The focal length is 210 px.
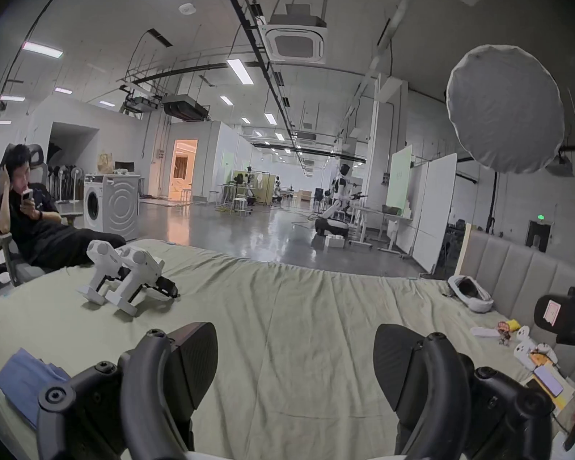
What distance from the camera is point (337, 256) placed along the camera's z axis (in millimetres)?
3066

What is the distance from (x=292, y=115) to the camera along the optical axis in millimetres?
6993

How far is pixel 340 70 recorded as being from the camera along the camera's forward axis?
472.3 centimetres

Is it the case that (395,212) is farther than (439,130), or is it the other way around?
(439,130)

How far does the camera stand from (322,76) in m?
5.213

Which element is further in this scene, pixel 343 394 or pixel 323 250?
pixel 323 250

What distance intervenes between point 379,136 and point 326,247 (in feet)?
13.146

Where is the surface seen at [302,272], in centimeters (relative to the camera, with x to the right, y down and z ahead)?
(7.1, 20.3, 96.0)

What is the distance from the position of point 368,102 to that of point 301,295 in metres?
7.097

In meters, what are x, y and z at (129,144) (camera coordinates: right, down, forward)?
(-5.339, -2.890, 5.208)

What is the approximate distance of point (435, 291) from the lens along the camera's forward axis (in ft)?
2.787

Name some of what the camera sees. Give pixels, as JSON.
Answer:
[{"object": "blue folded cloth", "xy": [25, 380]}, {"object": "person", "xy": [25, 212]}]

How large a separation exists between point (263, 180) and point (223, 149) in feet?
6.042

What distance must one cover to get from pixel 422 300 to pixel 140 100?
790.0 centimetres

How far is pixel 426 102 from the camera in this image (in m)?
4.820

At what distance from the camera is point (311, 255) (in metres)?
3.032

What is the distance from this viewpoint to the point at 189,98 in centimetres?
504.2
